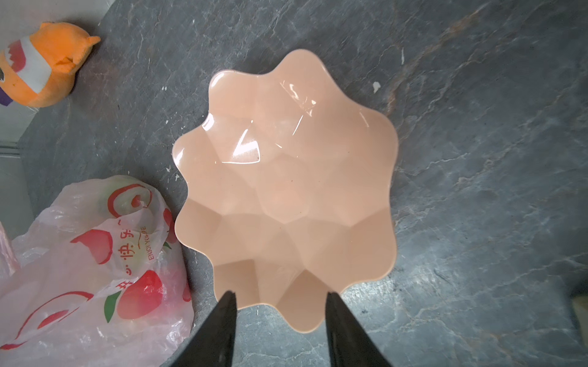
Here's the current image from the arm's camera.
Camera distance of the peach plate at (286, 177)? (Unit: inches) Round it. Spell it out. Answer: Ten inches.
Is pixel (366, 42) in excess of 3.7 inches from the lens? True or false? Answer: True.
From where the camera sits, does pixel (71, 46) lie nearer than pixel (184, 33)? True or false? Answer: False.
